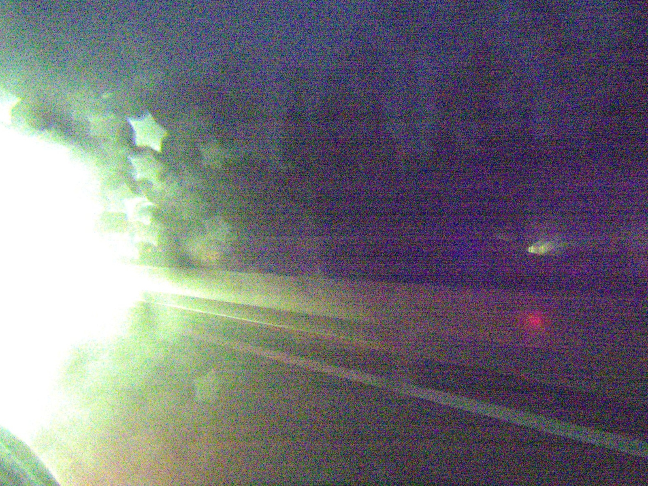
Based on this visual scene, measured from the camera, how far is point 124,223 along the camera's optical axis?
68.4m

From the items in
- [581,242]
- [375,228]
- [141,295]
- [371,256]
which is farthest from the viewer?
[141,295]

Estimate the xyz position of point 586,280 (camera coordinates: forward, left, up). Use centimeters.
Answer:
(557, -367, -51)

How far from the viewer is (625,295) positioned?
409 cm

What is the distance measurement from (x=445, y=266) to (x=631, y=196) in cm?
2898

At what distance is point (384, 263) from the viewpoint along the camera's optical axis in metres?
6.74

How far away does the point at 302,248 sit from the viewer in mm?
9098

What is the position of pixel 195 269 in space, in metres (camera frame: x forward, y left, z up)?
(9.38, 2.97, -0.59)

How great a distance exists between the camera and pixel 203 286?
8846 mm

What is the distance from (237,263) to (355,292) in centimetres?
406

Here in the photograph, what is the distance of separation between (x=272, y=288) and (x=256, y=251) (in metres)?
2.75

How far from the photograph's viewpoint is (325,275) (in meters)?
6.80

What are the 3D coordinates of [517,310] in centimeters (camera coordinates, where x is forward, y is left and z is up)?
(456, -221, -75)

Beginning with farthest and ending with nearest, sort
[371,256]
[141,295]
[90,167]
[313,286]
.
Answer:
[141,295] > [371,256] > [313,286] > [90,167]

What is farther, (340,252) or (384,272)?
(340,252)

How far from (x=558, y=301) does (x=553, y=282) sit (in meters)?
1.73

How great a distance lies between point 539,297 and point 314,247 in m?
5.17

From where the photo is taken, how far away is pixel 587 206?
29479mm

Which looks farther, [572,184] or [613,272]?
[572,184]

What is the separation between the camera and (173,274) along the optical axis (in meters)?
9.77

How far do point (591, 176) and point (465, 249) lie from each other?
29.0 meters

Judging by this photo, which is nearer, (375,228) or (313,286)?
(313,286)

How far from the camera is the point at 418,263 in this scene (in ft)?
21.8
